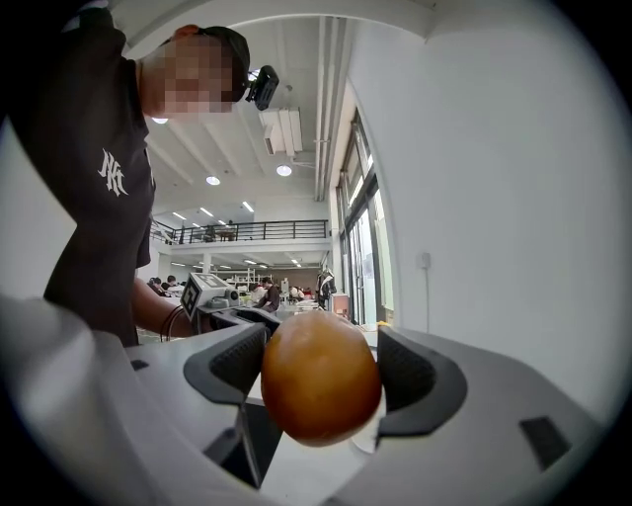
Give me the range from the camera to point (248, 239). 5.26 m
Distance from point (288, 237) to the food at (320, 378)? 5.29 m
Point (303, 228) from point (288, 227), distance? 0.54 m
